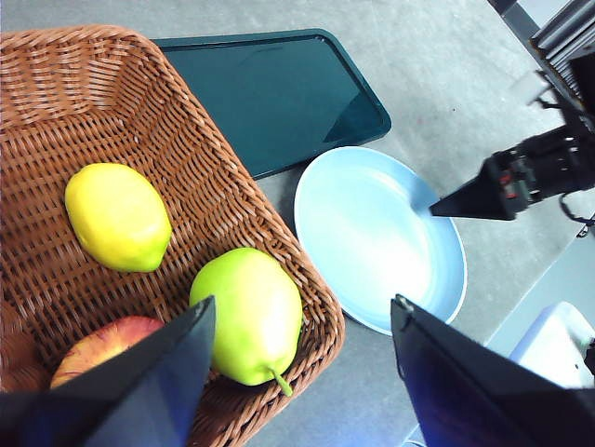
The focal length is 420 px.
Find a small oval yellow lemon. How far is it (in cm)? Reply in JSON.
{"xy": [118, 215], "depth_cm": 25.5}
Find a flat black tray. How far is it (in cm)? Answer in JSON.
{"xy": [270, 94], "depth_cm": 44.7}
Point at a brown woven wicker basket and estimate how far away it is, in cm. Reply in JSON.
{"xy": [112, 84], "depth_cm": 33.7}
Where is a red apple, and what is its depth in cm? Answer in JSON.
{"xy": [102, 346], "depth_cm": 21.5}
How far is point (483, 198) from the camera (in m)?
0.408
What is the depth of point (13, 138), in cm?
30.2
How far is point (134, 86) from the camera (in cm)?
33.4
